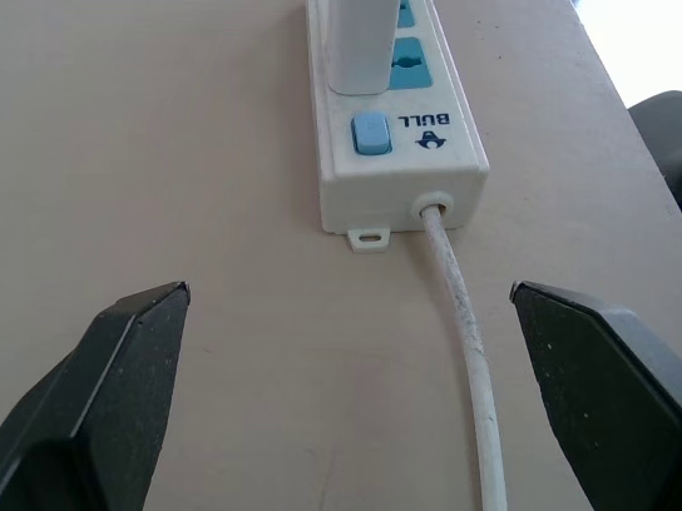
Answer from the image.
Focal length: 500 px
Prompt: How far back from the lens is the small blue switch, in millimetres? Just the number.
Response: 168

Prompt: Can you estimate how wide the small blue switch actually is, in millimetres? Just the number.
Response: 12

